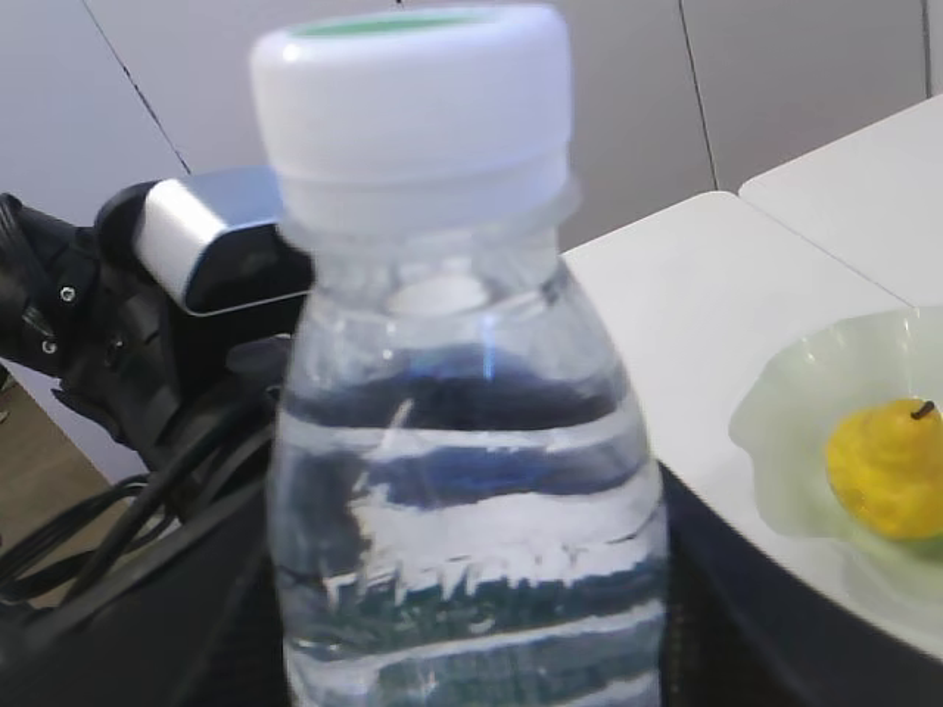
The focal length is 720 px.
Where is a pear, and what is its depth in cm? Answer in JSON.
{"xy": [887, 469], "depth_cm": 38.2}
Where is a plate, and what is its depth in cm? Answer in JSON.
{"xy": [796, 427], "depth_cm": 46.6}
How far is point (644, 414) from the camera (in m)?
0.562
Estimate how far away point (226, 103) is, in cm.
103.5
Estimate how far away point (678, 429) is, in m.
0.538
